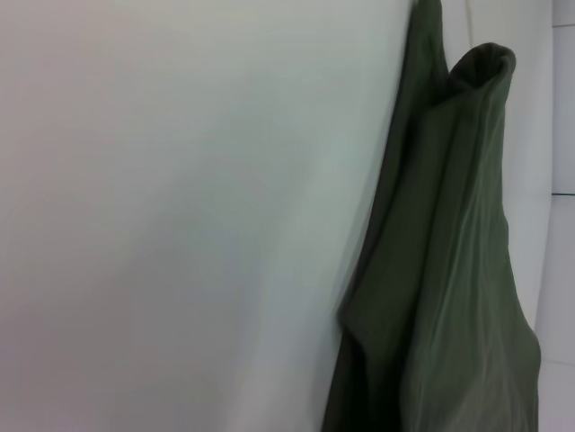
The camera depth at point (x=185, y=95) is 11.4 cm.
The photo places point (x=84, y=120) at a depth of 9.5 cm.
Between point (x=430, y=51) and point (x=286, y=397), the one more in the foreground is point (x=286, y=397).
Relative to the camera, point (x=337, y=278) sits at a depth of 19.1 cm.
